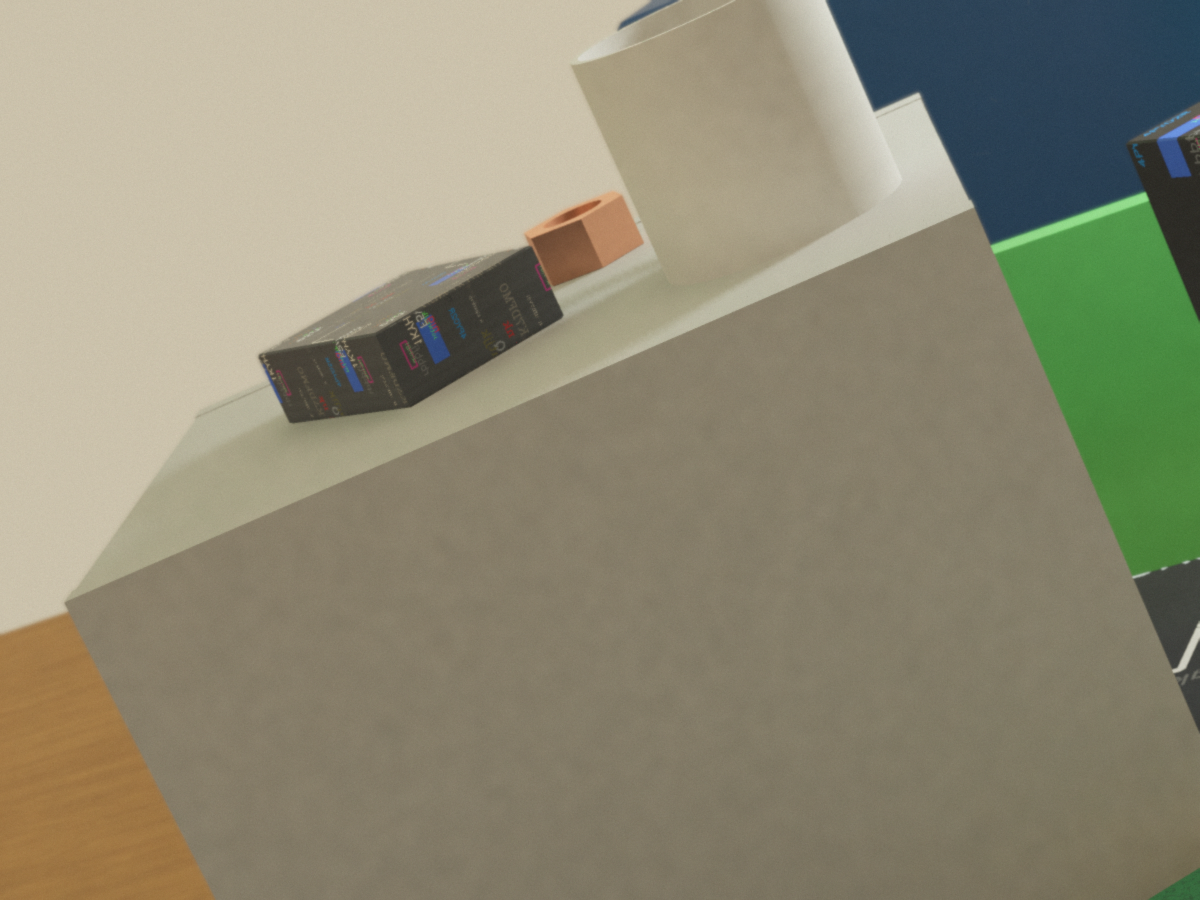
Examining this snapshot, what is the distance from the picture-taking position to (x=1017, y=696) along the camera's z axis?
0.988 m

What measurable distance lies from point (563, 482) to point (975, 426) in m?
0.132

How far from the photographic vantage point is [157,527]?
3.439 feet

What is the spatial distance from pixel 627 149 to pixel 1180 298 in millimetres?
502

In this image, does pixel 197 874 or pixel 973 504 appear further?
pixel 197 874

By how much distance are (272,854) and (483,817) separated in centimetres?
7.1

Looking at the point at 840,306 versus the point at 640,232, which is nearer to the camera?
the point at 840,306

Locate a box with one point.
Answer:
[411, 336]

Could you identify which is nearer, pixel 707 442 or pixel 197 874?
pixel 707 442

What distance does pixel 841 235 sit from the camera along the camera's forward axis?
1.004 metres

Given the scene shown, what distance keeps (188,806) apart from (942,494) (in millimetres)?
267

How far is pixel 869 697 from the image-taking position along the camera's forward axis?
0.990 metres

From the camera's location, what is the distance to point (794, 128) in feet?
3.319

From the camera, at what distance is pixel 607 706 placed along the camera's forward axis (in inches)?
39.14

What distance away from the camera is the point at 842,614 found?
0.984 meters

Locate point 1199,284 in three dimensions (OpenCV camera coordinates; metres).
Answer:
(0.217, -0.060, 1.111)

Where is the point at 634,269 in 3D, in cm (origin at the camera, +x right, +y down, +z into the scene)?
(1.3, -6.6, 111.7)

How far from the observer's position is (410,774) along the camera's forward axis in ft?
3.289
